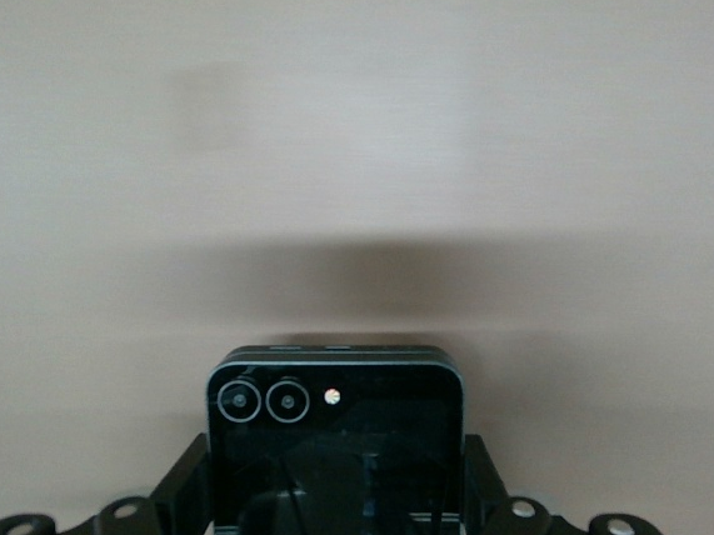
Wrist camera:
Not the pixel distance, the real one: how far is pixel (x=712, y=63) from pixel (x=452, y=169)? (Unit: centimeters) Digits only. 9.2
Checking: how far is pixel (x=712, y=63) from my camera right now? (Unit: centimeters) Digits only. 15.7
Which object, pixel (x=36, y=428) or pixel (x=655, y=189), has more distance to the camera? pixel (x=36, y=428)
From where the camera stands, is pixel (x=39, y=243) or pixel (x=578, y=30) closer? pixel (x=578, y=30)
Please report the distance between the lens and pixel (x=539, y=248). (Unit: centimeters) Digits only. 17.0
Checking: how far is pixel (x=452, y=169) from my camera right now? (Unit: centimeters) Digits only. 16.9
How far apart, point to point, are pixel (x=578, y=30) and pixel (x=539, y=248)? (Unit: centimeters) Digits only. 7.4
